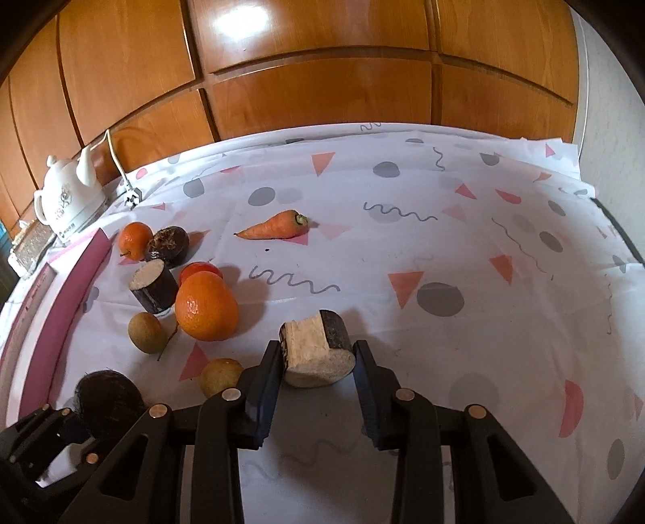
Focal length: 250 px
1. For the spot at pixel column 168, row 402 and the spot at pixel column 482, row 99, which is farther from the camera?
spot at pixel column 482, row 99
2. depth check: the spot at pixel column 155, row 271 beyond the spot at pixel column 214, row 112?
Nope
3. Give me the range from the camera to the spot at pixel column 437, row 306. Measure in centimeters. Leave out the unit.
13.5
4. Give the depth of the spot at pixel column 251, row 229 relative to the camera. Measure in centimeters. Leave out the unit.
19.8
